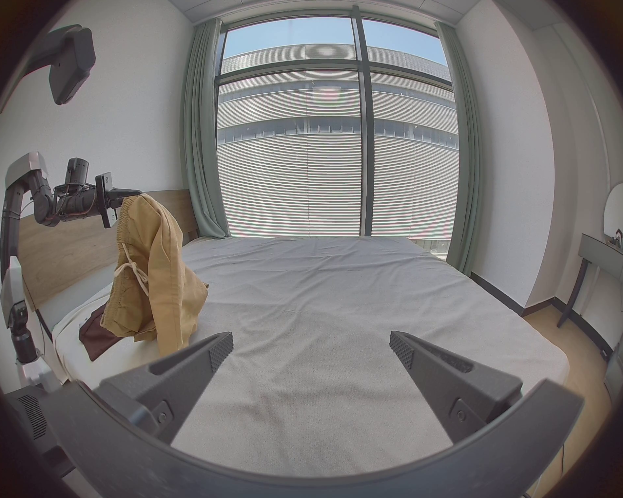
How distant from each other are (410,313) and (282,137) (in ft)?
5.19

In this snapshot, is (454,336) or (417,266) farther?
(417,266)

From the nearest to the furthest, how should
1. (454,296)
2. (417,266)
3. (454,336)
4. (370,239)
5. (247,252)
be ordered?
(454,336) → (454,296) → (417,266) → (247,252) → (370,239)

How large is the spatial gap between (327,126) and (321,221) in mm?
876

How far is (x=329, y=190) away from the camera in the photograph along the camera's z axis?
149.3 centimetres

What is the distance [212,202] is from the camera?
4.481 ft

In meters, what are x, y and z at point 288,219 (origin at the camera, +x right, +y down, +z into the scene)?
(-0.214, -0.276, 1.555)

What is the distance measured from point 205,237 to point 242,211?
16.83 inches

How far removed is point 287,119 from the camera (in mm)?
1282

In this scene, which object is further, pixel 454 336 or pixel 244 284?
pixel 244 284

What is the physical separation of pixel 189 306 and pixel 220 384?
20.5 cm

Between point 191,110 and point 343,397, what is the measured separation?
2.08 metres

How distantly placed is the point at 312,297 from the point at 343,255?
45.9cm

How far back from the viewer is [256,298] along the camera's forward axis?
59.6 centimetres

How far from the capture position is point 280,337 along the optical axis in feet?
1.39

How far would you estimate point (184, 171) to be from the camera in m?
1.25

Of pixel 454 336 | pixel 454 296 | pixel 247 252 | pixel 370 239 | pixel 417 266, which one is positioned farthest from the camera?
pixel 370 239

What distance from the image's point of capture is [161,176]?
3.360 ft

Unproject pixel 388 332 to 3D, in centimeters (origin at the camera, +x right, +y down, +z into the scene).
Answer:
(21.3, 22.9, 41.5)

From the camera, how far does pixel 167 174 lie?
43.08 inches

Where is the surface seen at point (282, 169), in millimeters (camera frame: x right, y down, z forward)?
(-258, -710, 1420)

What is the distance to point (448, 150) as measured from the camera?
1.19m

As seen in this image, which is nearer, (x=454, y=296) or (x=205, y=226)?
(x=454, y=296)
